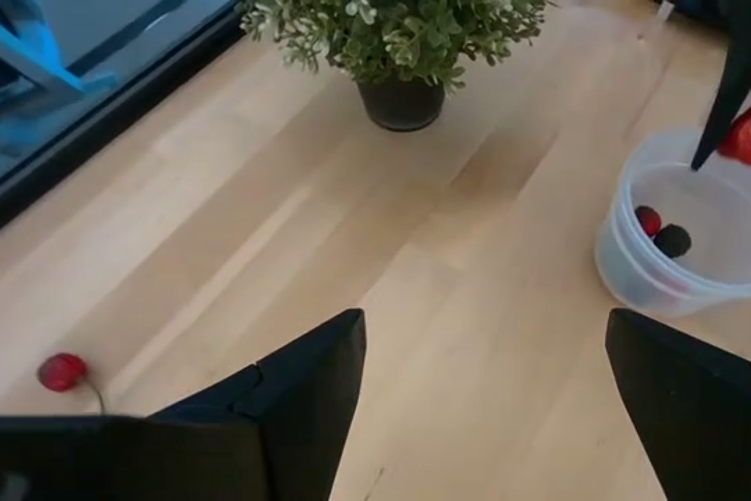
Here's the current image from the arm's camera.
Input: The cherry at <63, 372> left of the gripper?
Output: yes
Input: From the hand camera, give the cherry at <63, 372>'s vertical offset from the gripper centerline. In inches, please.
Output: Roughly 3.7 inches down.
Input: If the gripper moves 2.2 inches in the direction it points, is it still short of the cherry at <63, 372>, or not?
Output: yes
